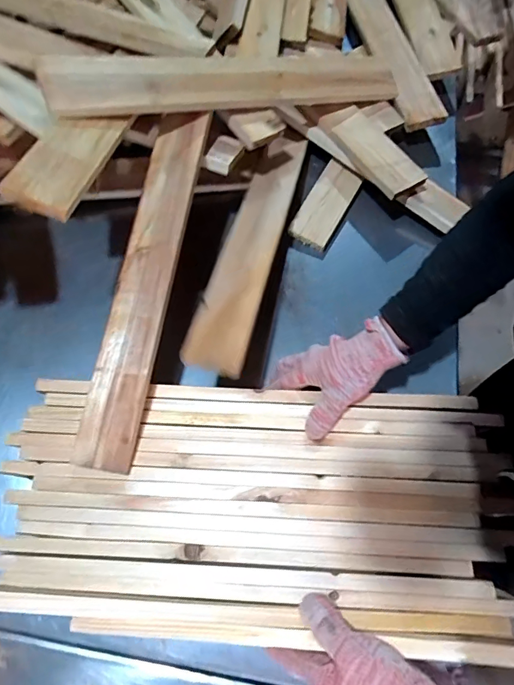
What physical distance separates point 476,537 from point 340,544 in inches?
5.24

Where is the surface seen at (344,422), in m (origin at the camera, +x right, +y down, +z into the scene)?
(0.097, 0.087, 0.466)

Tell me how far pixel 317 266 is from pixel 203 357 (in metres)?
0.25

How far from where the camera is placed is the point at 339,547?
1.378ft

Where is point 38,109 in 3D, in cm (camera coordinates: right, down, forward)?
(-24.1, -25.8, 48.3)

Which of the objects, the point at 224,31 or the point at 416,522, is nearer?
the point at 416,522

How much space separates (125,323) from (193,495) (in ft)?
0.66

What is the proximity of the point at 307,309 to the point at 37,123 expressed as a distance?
0.38 m

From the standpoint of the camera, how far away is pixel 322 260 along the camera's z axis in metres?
0.61

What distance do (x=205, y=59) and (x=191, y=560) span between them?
580 mm

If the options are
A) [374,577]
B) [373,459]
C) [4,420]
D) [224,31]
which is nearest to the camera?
[374,577]

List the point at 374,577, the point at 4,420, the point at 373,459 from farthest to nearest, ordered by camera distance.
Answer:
the point at 4,420 > the point at 373,459 > the point at 374,577

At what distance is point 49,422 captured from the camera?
482mm

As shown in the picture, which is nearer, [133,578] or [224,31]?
[133,578]

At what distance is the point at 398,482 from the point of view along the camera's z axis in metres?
0.44

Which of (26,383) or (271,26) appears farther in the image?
(271,26)

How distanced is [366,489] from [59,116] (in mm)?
501

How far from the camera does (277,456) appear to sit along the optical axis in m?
0.46

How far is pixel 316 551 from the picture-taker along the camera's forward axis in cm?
42.0

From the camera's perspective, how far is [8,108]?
0.48 metres

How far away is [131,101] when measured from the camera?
48.1 cm

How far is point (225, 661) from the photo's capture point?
17.33 inches

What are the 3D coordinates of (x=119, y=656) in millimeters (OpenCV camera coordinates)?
(-143, 330, 449)
